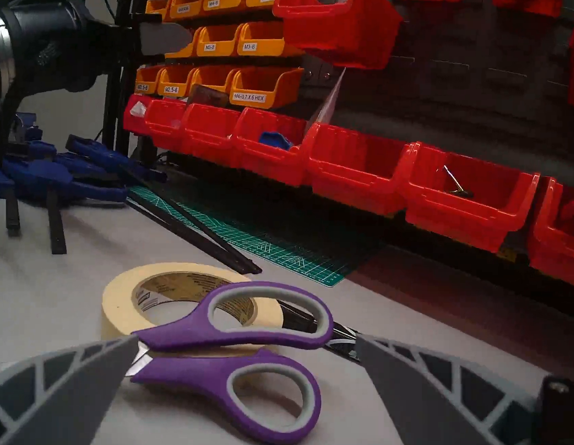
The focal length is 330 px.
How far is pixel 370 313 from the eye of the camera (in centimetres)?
30.2

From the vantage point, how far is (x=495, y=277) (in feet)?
1.577

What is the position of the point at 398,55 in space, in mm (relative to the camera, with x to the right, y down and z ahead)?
(157, -234, 467)

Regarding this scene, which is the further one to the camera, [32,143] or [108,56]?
[32,143]

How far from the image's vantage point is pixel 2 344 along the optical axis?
0.148 m

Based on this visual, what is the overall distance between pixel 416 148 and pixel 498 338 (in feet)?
0.655

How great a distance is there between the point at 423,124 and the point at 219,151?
0.278 m

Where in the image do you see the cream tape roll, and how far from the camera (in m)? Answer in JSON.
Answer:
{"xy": [119, 306], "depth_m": 0.177}

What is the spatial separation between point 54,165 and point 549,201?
531 millimetres

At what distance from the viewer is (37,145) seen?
1.465 ft

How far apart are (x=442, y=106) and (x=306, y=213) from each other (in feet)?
0.973

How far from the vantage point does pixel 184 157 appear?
83.6cm

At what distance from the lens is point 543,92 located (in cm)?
37.4

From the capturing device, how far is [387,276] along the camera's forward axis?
0.406m

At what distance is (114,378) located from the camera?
0.086 m

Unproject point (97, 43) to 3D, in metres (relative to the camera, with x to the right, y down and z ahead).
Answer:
(-0.145, -0.143, 0.236)

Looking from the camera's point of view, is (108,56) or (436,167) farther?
(436,167)

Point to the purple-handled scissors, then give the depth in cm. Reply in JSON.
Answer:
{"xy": [194, 375], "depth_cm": 14.0}

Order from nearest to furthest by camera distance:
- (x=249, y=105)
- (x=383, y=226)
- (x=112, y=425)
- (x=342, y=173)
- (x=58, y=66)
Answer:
(x=112, y=425) → (x=58, y=66) → (x=342, y=173) → (x=249, y=105) → (x=383, y=226)
